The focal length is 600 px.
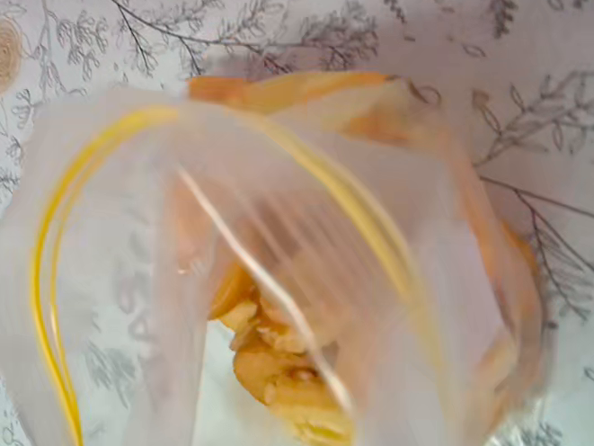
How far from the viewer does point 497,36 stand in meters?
0.215

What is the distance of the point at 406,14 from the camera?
22.5 centimetres

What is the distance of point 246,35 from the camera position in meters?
0.250

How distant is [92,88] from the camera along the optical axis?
287 millimetres

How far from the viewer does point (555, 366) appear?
0.217m

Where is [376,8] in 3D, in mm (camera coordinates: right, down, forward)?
(25, -71, 229)

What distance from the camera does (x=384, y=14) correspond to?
8.99 inches

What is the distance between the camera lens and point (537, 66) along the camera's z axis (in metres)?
0.212

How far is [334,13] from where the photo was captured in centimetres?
23.5

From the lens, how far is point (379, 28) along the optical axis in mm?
229
